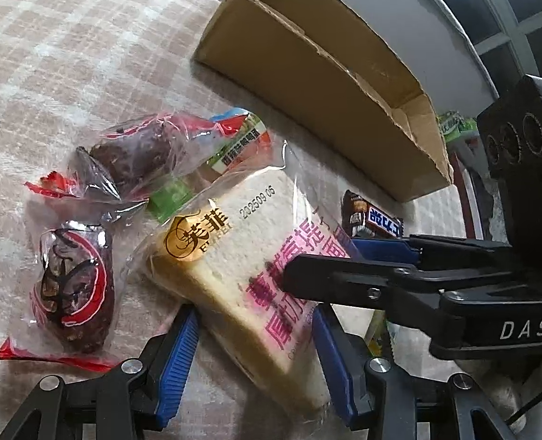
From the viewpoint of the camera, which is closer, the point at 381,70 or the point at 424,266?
the point at 424,266

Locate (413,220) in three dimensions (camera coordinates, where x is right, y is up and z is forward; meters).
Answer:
(0.164, 0.001, 0.307)

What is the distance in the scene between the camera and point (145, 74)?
15.3 cm

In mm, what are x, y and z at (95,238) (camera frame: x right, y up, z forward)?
(-62, -6, 89)

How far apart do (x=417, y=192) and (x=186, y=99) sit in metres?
0.23

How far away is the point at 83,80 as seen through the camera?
4.99 inches

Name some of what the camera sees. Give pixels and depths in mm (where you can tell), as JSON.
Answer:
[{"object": "chocolate bar", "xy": [375, 217], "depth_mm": 216}, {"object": "checked cloth", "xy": [3, 87]}, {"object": "orange-green packet", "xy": [238, 134]}, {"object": "open cardboard box", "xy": [309, 64], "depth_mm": 166}]

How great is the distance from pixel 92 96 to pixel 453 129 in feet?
3.24

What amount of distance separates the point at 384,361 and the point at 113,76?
0.19 metres

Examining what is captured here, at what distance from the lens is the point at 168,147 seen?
0.11 metres

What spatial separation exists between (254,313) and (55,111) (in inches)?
5.59

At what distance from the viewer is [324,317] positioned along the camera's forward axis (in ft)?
0.34

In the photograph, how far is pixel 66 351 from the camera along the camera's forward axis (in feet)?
0.29

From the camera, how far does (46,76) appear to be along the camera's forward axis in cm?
11.2

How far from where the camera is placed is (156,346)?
8.3 centimetres

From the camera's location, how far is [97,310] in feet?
0.27

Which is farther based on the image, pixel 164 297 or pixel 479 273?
pixel 164 297

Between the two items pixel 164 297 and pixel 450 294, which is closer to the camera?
pixel 450 294
